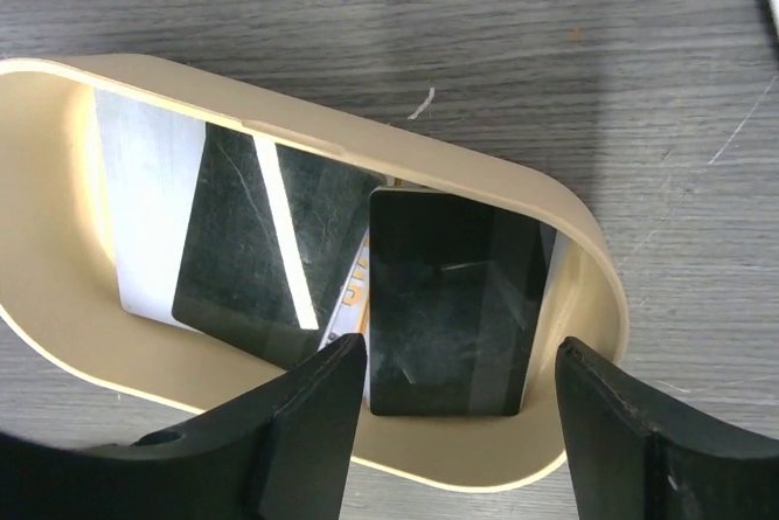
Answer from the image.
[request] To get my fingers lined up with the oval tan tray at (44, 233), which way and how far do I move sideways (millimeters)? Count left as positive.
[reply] 137
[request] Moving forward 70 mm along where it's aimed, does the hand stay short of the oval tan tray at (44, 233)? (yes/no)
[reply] no
